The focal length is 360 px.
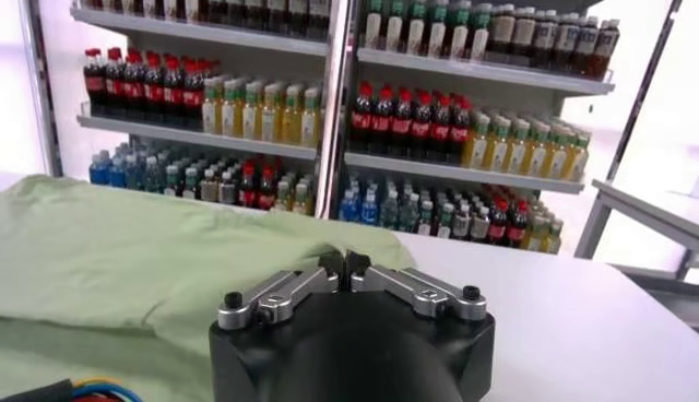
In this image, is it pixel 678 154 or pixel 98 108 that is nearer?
pixel 98 108

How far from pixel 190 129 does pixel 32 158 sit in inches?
55.07

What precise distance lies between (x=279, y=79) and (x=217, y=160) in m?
0.43

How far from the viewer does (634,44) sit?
151.4 centimetres

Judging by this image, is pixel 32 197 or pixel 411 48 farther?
pixel 411 48

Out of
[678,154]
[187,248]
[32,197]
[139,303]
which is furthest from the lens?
[678,154]

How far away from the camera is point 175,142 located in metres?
1.57

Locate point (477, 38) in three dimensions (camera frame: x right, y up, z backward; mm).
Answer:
(418, 560, -1210)

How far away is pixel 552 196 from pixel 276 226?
5.264 feet

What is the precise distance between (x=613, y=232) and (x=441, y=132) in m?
1.44

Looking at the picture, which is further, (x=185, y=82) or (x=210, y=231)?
(x=185, y=82)

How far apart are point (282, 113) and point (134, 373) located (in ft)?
3.78

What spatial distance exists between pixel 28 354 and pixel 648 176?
8.048 ft

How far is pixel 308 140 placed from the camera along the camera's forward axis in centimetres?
130.0

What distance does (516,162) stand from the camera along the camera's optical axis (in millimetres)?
1297

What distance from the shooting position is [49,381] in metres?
0.24

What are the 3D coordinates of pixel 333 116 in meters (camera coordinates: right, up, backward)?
(-0.063, 0.283, -1.151)

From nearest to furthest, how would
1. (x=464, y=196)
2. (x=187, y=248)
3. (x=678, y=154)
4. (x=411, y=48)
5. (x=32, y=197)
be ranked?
(x=187, y=248)
(x=32, y=197)
(x=411, y=48)
(x=464, y=196)
(x=678, y=154)

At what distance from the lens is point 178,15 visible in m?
1.24

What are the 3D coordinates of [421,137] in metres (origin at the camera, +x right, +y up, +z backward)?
(0.241, 0.244, -1.293)

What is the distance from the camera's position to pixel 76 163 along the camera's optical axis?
2.07m

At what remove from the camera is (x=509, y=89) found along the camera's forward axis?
153.6 cm

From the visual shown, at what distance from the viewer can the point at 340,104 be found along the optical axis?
115.2cm
